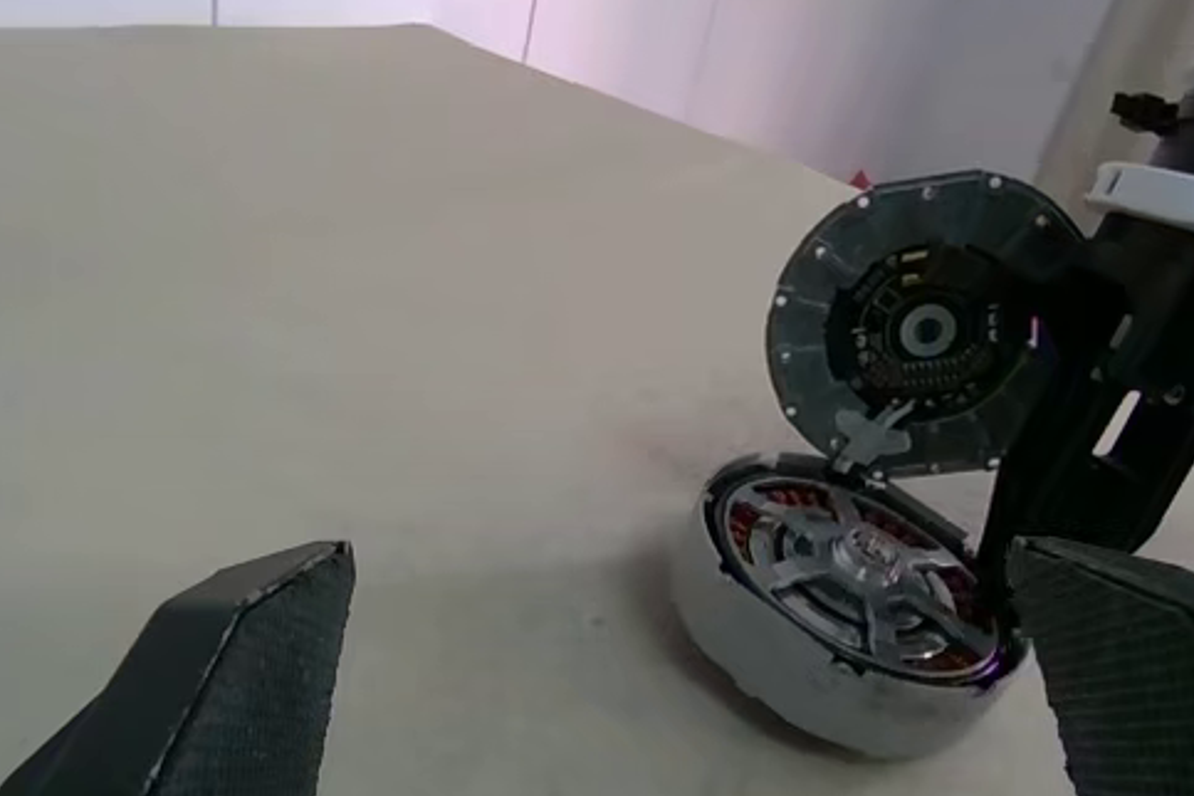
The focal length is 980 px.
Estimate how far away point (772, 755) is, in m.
0.25
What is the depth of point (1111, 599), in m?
0.09
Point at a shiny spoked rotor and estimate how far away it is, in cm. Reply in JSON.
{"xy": [817, 547], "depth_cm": 25.8}
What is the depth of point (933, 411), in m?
0.26
